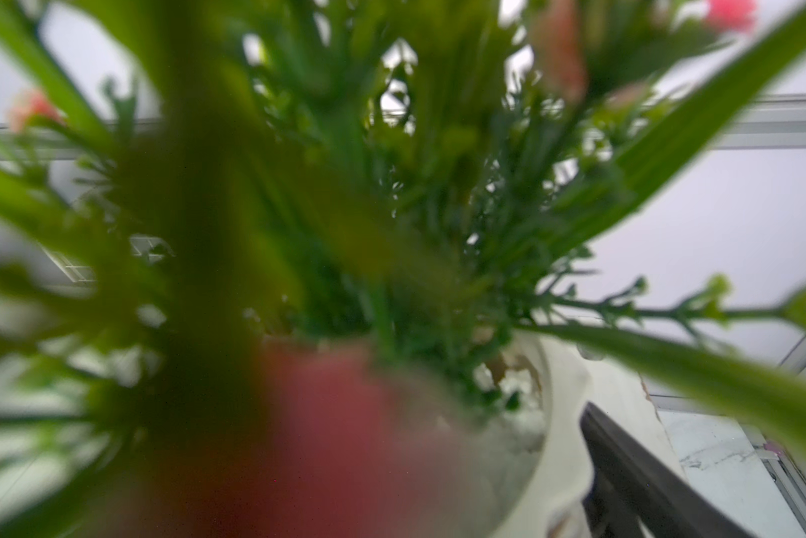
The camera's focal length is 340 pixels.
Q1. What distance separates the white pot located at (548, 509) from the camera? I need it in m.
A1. 0.069 meters

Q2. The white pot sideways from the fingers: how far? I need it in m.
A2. Right by 0.029 meters

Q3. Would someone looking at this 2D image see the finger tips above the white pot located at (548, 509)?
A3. Yes

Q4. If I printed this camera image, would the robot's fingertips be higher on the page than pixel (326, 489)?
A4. Yes

